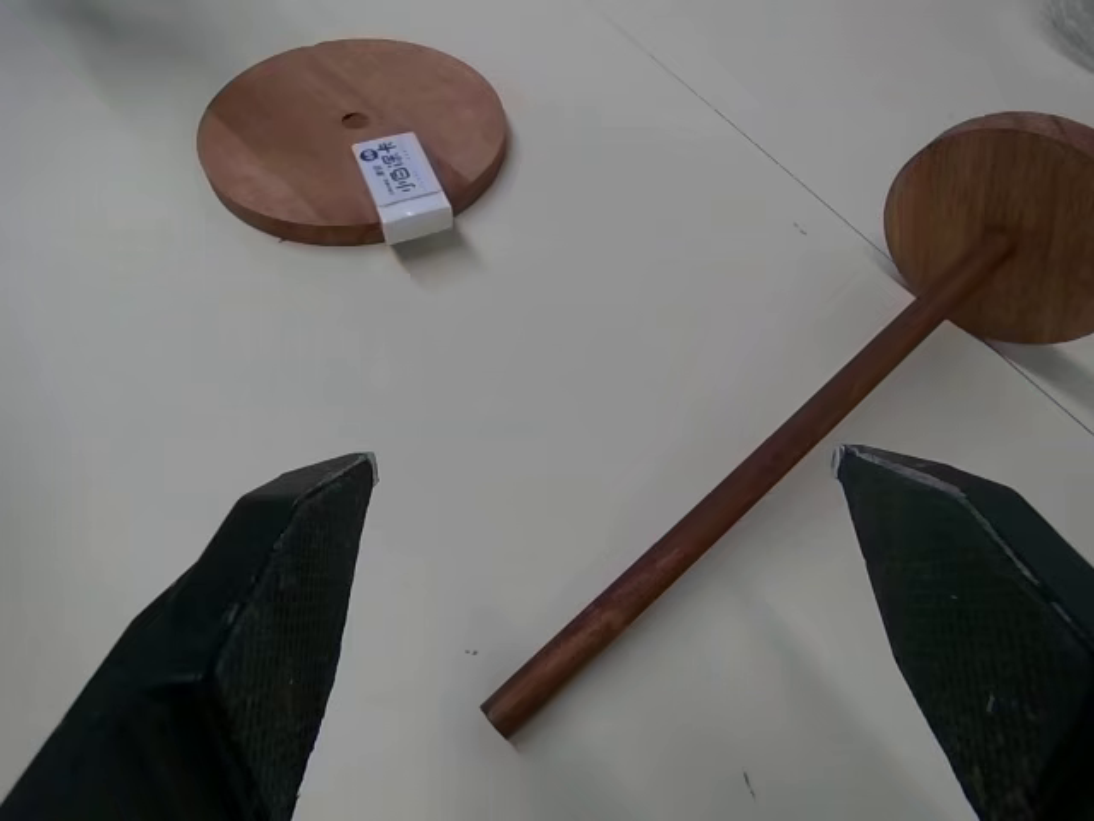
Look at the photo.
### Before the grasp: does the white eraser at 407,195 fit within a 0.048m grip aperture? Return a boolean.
True

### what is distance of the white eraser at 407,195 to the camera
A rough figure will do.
0.27m.

